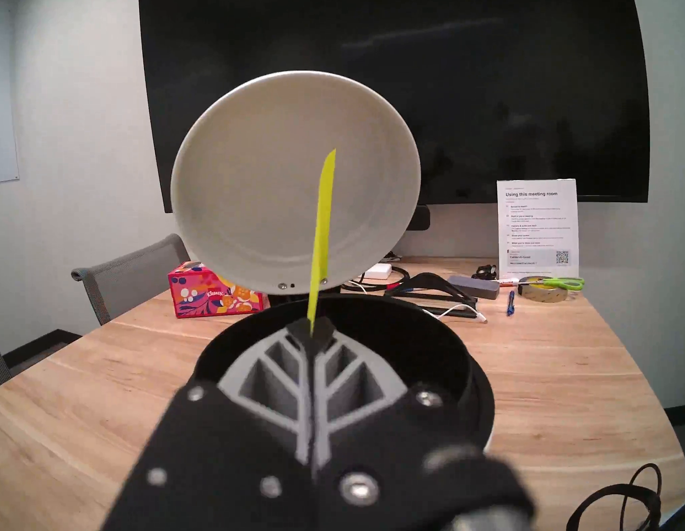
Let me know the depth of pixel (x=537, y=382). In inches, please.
I'd estimate 19.8 in.
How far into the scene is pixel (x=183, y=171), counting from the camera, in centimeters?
21.4 cm.
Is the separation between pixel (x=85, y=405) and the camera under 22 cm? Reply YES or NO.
NO
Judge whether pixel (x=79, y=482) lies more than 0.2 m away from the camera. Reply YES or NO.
YES
